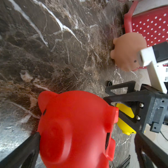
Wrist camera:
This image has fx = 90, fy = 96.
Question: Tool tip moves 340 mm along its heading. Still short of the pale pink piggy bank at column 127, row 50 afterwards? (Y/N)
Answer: N

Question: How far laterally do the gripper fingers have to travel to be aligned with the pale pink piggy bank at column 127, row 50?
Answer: right: 122 mm

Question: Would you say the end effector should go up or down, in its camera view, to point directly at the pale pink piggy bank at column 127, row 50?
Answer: up

